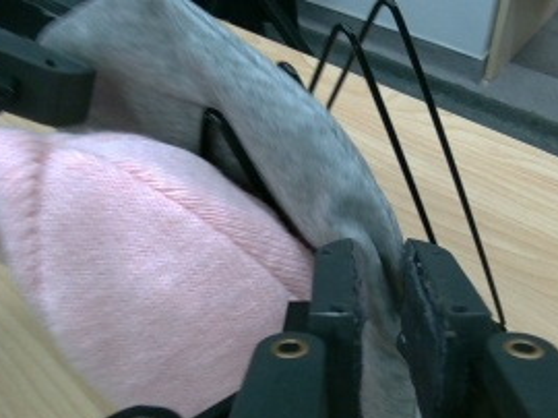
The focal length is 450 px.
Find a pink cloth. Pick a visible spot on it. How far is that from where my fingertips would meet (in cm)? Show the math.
Where the fingertips would meet: at (375, 274), depth: about 11.2 cm
Pink cloth: at (160, 265), depth: about 11.1 cm
Ahead = object depth - fingertip depth = 11.1 - 11.2 = -0.1 cm
Right of the fingertips: about -5.4 cm
Down from the fingertips: about -0.2 cm
Distance = sqrt(ahead^2 + right^2 + down^2) = sqrt((-0.1)^2 + (-5.4)^2 + (-0.2)^2) = 5.4 cm
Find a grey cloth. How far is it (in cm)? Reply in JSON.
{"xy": [178, 67], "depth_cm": 11.3}
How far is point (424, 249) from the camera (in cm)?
10.6
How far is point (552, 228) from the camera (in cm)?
32.7
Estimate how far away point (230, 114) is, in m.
0.106
